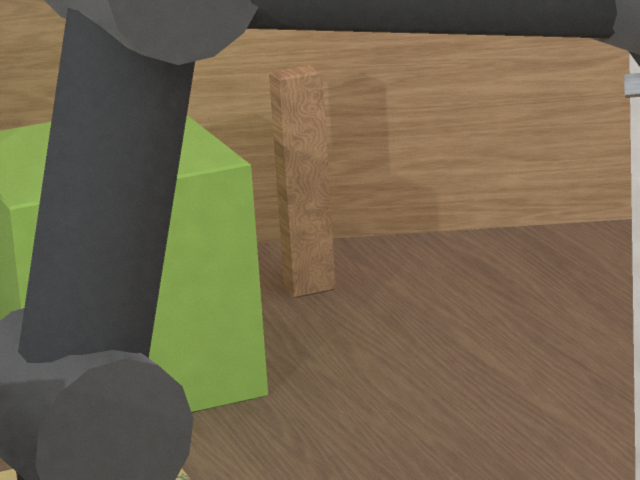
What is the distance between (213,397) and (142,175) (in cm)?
234.0

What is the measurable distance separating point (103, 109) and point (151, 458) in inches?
8.34

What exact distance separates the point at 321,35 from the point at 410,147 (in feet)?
0.884

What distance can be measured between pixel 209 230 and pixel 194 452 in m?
0.339

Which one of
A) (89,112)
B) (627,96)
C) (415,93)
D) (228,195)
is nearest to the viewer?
(89,112)

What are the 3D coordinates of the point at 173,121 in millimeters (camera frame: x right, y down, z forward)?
(-85, -69, 1359)

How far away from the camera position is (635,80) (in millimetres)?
1561

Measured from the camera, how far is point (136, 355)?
138.3 cm

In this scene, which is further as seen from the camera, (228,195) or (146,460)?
(228,195)

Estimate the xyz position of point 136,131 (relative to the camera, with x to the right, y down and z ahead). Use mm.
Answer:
(-105, -62, 1346)

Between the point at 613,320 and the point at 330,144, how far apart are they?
2.240ft

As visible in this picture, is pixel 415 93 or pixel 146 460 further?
pixel 415 93

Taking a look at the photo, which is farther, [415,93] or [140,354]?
[415,93]

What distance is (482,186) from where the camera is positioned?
170.91 inches

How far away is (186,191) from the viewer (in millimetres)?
3551

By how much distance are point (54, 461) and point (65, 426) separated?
0.022 meters

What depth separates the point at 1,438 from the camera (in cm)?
139.3

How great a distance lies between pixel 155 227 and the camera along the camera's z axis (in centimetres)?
137.2

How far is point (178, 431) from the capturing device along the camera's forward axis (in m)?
1.397

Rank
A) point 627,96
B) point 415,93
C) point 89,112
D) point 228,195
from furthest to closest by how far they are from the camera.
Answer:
point 415,93 > point 228,195 > point 627,96 > point 89,112

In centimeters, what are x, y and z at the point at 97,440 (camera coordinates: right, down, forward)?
(-13.0, 11.7, 136.9)

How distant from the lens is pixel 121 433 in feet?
4.515

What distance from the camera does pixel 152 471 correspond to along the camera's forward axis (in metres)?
1.395
